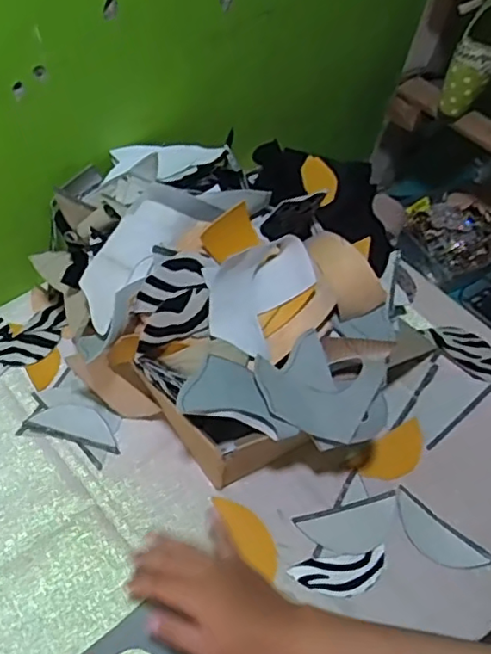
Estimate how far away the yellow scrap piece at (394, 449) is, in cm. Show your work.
Edges: (360, 474), (422, 432)
True size ≈ 8.3 cm
Size in pixels = √((422 − 360)² + (474 − 432)²) = 75 px
Focal length ≈ 610 px
Distance from the camera = focal length × true size / size in pixels = 610 × 8.3 / 75 = 67.5 cm
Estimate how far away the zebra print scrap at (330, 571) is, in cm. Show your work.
Edges: (286, 572), (385, 565)
True size ≈ 9.8 cm
Size in pixels = √((385 − 286)² + (572 − 565)²) = 99 px
Distance from the camera = focal length × true size / size in pixels = 610 × 9.8 / 99 = 60.4 cm
